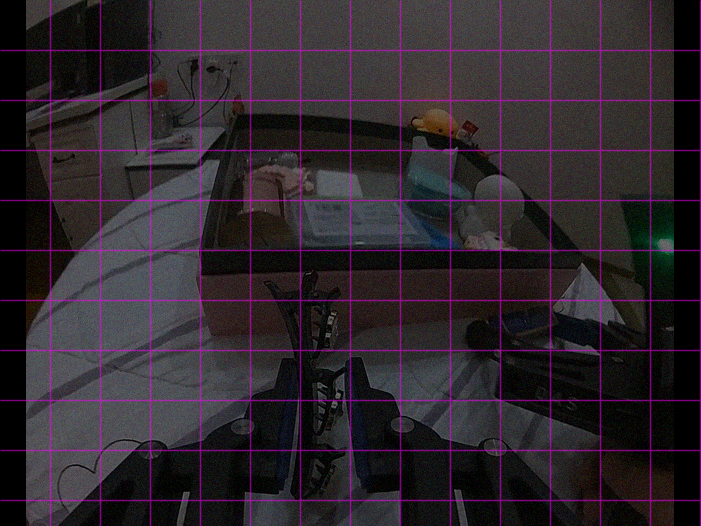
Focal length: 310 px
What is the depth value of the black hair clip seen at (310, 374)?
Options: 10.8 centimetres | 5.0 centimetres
10.8 centimetres
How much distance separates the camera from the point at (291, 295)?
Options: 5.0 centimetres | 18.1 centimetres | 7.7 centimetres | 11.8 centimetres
11.8 centimetres
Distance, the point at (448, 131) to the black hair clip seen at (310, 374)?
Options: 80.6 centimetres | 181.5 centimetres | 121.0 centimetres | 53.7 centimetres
121.0 centimetres
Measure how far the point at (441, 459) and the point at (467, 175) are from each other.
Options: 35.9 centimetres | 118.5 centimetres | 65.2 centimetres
35.9 centimetres
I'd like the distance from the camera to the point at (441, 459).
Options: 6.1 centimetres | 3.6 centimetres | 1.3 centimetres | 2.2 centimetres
6.1 centimetres
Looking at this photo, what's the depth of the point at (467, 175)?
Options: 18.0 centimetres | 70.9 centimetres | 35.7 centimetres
35.7 centimetres
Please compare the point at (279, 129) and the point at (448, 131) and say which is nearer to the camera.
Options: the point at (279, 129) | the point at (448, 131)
the point at (279, 129)
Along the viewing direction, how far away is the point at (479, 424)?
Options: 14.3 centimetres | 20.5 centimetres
14.3 centimetres
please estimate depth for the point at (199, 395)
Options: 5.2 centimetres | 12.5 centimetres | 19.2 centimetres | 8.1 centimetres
12.5 centimetres
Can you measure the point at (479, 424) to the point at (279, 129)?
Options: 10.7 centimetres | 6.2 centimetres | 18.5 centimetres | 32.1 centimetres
32.1 centimetres
